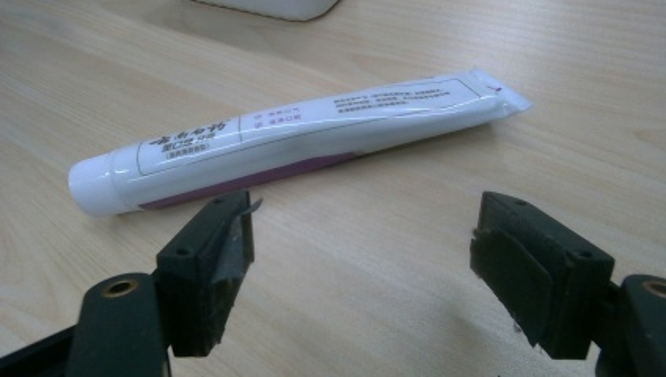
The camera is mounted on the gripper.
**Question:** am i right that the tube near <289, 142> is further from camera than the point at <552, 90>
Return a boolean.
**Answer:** false

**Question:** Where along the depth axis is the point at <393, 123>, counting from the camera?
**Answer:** 145 mm

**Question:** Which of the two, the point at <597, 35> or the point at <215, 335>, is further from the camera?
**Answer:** the point at <597, 35>

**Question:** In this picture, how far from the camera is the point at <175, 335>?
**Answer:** 67 mm

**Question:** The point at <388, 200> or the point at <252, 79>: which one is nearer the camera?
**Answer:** the point at <388, 200>

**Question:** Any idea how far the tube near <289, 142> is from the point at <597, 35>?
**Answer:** 185 mm

